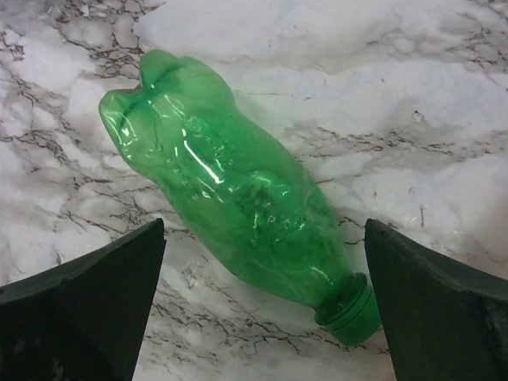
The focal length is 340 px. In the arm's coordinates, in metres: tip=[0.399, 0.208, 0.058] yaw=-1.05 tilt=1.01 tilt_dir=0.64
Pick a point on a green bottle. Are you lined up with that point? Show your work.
Green bottle: at (240, 191)
Spot straight below the gripper: (263, 229)
Gap right in the picture ≈ -0.008 m
Gap up in the picture ≈ 0.017 m
Picture right, in the arm's axes = (cos(yaw), sin(yaw)) = (cos(-1.05), sin(-1.05)) = (0.498, -0.867)
Picture up, in the arm's axes = (-sin(yaw), cos(yaw)) = (0.867, 0.498)
Move = gap right × picture right + gap up × picture up = -0.008 × (0.498, -0.867) + 0.017 × (0.867, 0.498) = (0.011, 0.015) m
Goal = tip + move = (0.399, 0.208) + (0.011, 0.015) = (0.410, 0.223) m
Distance to move = √(0.011² + 0.015²) = 0.019 m
Lined up (within 0.02 m)? 0.019 < 0.02, so yes
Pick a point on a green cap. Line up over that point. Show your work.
Green cap: at (355, 324)
Spot straight below the gripper: (263, 229)
Gap right in the picture ≈ 0.038 m
Gap up in the picture ≈ -0.042 m
Picture right, in the arm's axes = (cos(yaw), sin(yaw)) = (cos(-1.05), sin(-1.05)) = (0.498, -0.867)
Picture up, in the arm's axes = (-sin(yaw), cos(yaw)) = (0.867, 0.498)
Move = gap right × picture right + gap up × picture up = 0.038 × (0.498, -0.867) + (-0.042) × (0.867, 0.498) = (-0.017, -0.054) m
Goal = tip + move = (0.399, 0.208) + (-0.017, -0.054) = (0.382, 0.154) m
Distance to move = √((-0.017)² + (-0.054)²) = 0.057 m
Lined up to begin with (within 0.02 m)? 0.057 ≥ 0.02, so no
